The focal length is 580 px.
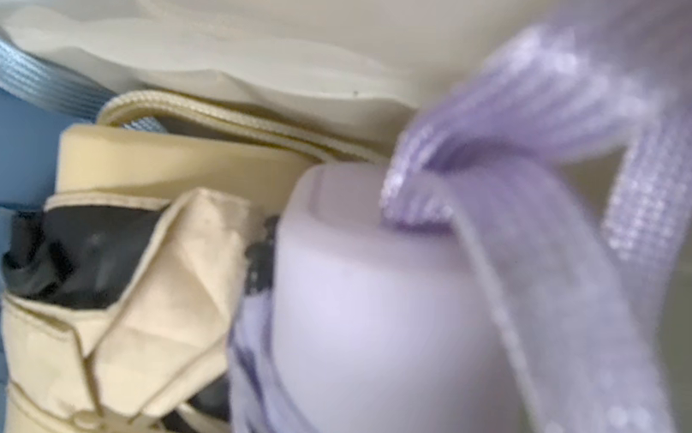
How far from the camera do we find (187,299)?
3.36 inches

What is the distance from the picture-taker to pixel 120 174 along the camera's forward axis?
9.3cm

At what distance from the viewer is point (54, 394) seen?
9.1 cm

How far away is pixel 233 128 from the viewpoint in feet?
0.323

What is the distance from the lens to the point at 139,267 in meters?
0.086

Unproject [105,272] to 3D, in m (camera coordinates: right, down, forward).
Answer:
(-0.038, 0.008, 0.088)

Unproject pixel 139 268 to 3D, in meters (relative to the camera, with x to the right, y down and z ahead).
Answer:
(-0.032, 0.008, 0.086)

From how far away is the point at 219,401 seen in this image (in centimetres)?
9.0

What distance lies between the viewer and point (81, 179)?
9.5 cm

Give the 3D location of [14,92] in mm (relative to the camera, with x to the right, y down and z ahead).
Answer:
(-66, -23, 112)

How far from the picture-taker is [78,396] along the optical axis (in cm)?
9.0

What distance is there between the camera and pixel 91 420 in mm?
89
